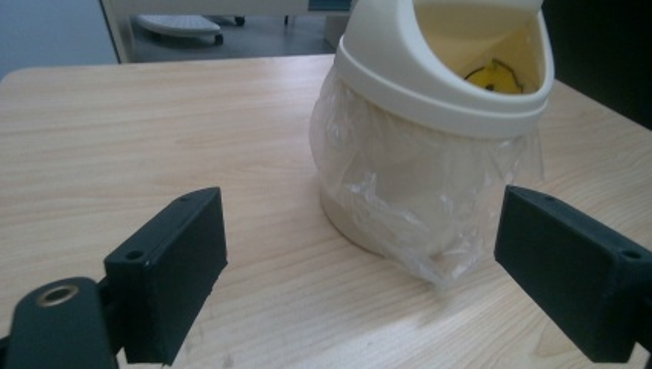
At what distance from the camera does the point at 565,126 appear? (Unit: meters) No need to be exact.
approximately 0.47 meters
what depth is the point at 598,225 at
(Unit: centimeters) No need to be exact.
approximately 7 centimeters
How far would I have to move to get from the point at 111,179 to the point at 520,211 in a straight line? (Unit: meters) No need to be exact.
approximately 0.30 meters
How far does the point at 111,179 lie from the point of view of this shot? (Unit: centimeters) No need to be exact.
approximately 28 centimeters
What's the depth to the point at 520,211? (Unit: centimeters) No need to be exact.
approximately 9 centimeters
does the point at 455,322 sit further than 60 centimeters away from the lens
no
